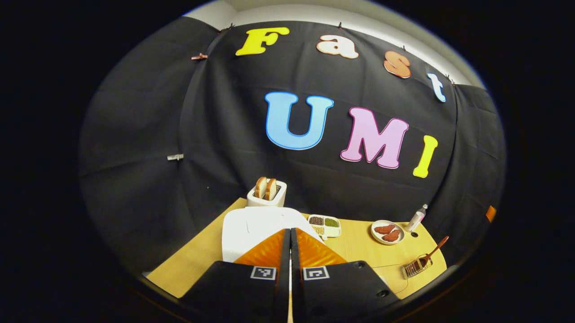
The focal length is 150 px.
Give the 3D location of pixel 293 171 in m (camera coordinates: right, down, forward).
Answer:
(0.028, 0.042, 0.713)

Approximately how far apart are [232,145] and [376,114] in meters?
0.759

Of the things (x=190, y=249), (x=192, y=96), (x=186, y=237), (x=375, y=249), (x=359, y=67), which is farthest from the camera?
(x=186, y=237)

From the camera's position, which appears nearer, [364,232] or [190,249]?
[190,249]

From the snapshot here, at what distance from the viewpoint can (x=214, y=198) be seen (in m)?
0.813

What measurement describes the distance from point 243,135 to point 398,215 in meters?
1.087

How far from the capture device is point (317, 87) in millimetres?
594

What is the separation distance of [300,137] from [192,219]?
92.2cm

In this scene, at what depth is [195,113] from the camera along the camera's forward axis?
0.660 metres

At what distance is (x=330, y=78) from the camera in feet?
1.862

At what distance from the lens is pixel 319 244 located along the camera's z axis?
0.109 m

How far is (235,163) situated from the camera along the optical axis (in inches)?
28.94

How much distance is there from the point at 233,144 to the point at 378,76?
0.895 metres

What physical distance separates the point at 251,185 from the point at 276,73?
68.7 centimetres

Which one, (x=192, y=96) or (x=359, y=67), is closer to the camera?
(x=359, y=67)

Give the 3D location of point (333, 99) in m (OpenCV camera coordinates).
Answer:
(0.220, -0.349, 0.597)

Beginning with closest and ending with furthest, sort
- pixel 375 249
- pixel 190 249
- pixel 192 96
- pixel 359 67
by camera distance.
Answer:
pixel 190 249, pixel 375 249, pixel 359 67, pixel 192 96

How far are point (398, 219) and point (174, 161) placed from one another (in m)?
1.451

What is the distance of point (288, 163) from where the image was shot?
2.317ft

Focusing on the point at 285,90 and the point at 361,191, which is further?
the point at 361,191

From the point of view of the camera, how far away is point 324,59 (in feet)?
1.760

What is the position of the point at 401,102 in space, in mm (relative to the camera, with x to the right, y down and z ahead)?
(610, -378, 514)

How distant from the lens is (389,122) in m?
0.563
